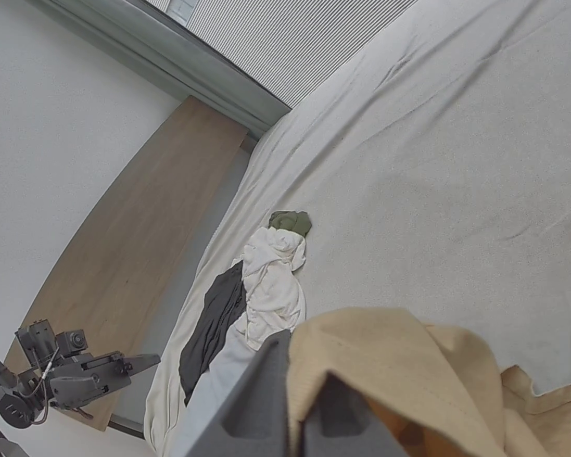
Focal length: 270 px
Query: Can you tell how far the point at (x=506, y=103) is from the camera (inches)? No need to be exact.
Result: ~10 in
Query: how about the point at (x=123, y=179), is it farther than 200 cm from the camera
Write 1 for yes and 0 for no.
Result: 0
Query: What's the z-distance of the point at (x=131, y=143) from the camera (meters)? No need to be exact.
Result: ~1.14 m
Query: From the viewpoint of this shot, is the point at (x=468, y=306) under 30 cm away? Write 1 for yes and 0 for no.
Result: 1
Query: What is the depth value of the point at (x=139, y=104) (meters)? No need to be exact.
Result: ~1.22 m
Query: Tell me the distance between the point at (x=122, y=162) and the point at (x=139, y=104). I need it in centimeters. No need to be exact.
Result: ~37 cm
